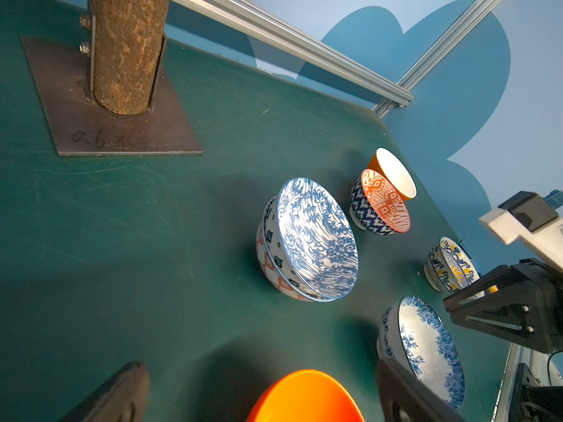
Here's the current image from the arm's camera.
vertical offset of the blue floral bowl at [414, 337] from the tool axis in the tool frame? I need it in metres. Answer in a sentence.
The up/down move of the end effector in its own frame that lines it up with the blue floral bowl at [414, 337] is 0.173 metres down.
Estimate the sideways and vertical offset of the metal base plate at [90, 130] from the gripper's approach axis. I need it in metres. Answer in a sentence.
To center the metal base plate at [90, 130] on the tool axis, the gripper moves 0.163 metres left and 0.062 metres up.
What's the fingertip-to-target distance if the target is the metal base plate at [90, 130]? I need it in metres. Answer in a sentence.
The Euclidean distance from the gripper fingertips to the metal base plate at [90, 130] is 0.248 metres.
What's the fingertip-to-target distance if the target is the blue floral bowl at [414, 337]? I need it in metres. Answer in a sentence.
The Euclidean distance from the gripper fingertips to the blue floral bowl at [414, 337] is 0.303 metres.
